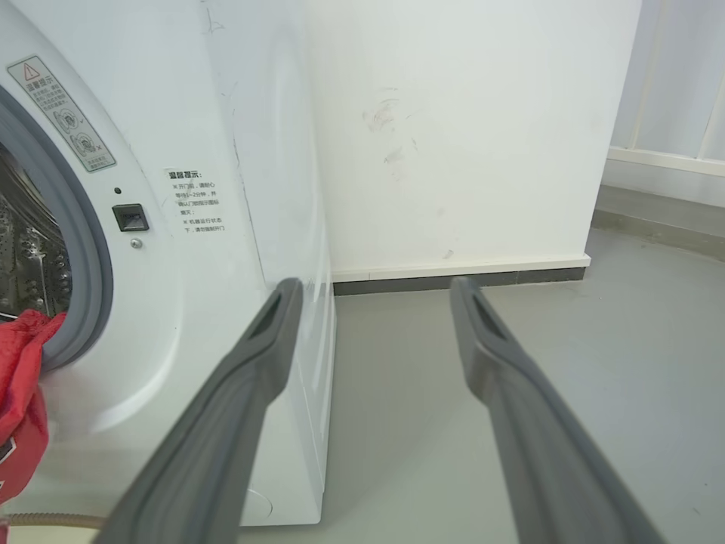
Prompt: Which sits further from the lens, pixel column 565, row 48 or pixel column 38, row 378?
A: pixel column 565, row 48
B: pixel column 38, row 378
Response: A: pixel column 565, row 48

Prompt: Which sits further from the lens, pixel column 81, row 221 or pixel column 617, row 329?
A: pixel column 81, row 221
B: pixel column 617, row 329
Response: B: pixel column 617, row 329

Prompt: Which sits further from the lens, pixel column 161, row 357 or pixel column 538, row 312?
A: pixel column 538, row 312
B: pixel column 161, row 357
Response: A: pixel column 538, row 312

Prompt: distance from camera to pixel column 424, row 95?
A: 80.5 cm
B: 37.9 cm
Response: A: 80.5 cm

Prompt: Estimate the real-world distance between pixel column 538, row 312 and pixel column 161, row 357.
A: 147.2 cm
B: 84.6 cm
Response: B: 84.6 cm

